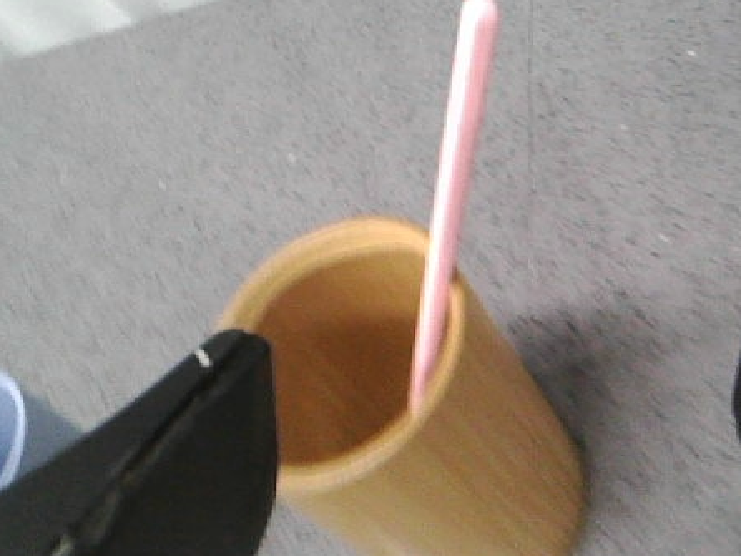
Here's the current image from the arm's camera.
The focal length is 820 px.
How far apart are the jaw tips and the bamboo cylinder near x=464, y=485?
A. 64.4 cm
B. 13.7 cm
C. 29.7 cm
B.

